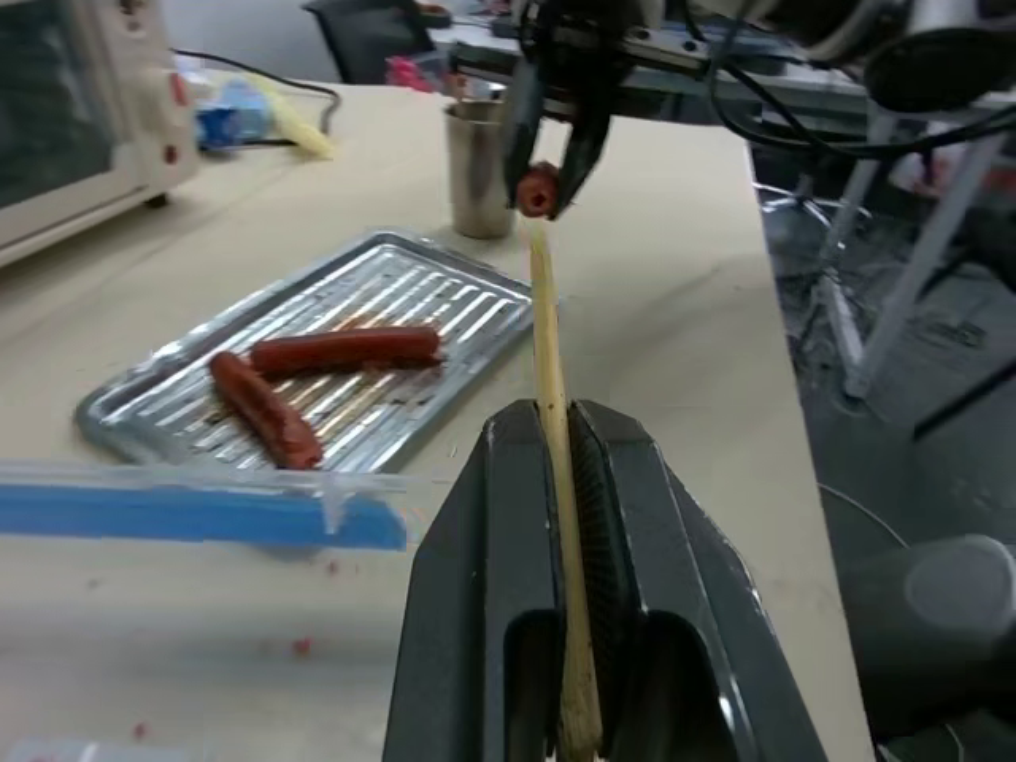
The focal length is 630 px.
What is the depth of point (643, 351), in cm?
34.3
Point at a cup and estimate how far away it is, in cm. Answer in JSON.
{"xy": [481, 215], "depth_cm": 45.1}
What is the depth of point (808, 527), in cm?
24.9
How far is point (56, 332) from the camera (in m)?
0.323
